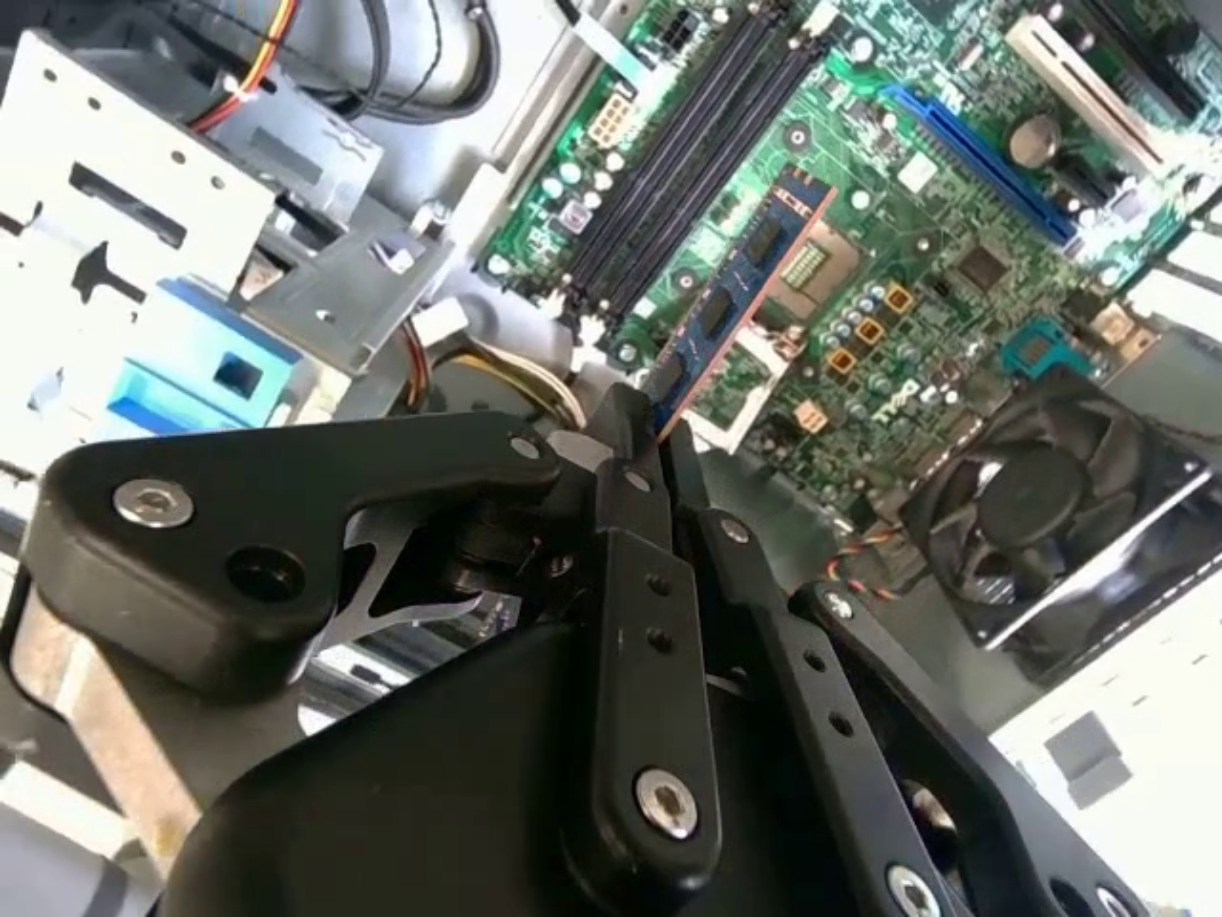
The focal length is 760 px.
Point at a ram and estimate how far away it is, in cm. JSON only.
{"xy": [743, 291], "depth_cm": 14.0}
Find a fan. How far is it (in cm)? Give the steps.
Position in the image: (1032, 518)
Opposite edges: (954, 604), (1161, 436)
Size in pixels = √((1161 − 954)² + (604 − 436)²) = 267 px
Real size ≈ 9.0 cm
Distance from the camera = focal length × real size ÷ size in pixels = 760 × 9.0 ÷ 267 = 25.6 cm
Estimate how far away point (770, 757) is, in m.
0.08
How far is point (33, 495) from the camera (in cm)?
22.5
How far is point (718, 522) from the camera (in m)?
0.12
